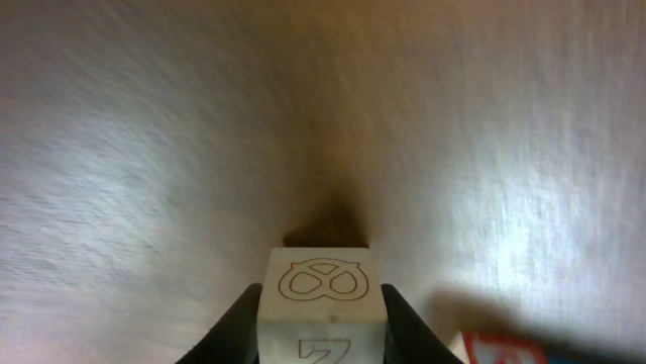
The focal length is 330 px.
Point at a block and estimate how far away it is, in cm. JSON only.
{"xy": [321, 309], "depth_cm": 7.2}
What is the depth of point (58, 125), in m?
0.087
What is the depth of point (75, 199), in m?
0.101
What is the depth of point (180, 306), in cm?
12.6
